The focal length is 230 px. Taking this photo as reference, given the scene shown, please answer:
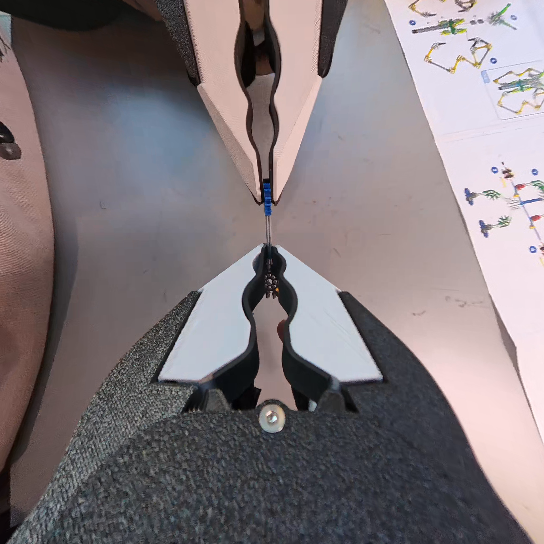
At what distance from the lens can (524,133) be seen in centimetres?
21.5

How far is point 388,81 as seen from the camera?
0.218 metres

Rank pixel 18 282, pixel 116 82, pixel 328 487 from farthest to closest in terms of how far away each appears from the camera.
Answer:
pixel 116 82, pixel 18 282, pixel 328 487

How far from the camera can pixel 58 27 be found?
0.209m

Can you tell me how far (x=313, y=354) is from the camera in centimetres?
7.1

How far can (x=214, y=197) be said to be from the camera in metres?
0.194

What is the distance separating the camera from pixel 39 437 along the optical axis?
162 millimetres

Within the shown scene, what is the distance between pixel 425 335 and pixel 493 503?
0.534ft

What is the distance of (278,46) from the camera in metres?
0.108

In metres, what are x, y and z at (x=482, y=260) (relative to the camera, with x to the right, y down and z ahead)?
(0.180, -0.010, 0.195)

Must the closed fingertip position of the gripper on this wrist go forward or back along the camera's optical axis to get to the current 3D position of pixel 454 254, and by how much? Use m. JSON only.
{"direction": "forward", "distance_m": 0.043}

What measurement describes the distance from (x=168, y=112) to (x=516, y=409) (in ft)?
1.240

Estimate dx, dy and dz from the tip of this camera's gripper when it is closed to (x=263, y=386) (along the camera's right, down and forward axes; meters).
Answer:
(-0.007, 0.101, 0.021)

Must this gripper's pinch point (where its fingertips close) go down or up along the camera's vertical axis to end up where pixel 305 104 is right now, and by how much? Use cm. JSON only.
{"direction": "up", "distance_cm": 7.2}

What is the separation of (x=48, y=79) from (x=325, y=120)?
0.249 metres

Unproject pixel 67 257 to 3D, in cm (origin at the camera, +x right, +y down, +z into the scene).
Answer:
(-16.2, -1.1, 18.1)

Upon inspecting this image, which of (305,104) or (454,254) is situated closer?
(305,104)

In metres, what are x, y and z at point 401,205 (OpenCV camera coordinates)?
(0.114, -0.058, 0.200)

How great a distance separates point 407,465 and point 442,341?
178 millimetres

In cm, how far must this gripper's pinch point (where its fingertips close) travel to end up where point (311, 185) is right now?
8.5

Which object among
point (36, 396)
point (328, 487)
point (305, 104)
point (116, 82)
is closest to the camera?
point (328, 487)

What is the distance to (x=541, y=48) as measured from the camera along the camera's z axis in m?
0.229

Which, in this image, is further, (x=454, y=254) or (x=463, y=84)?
(x=463, y=84)

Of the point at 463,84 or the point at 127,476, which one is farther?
the point at 463,84

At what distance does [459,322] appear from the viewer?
187mm

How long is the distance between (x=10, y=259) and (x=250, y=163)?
6.25 inches
